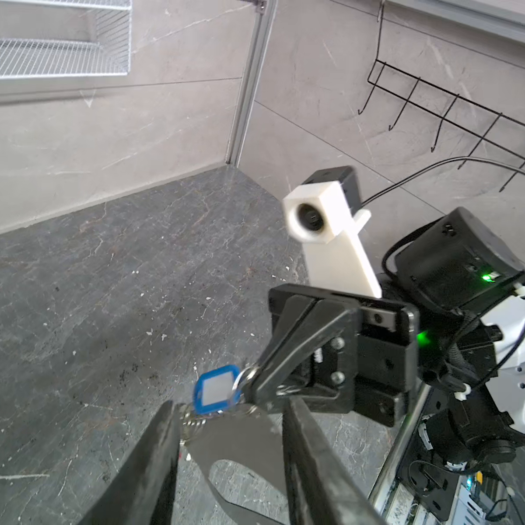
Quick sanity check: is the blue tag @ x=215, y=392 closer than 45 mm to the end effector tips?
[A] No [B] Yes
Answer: A
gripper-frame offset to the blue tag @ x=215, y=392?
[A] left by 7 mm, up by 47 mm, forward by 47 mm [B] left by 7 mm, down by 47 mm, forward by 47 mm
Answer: B
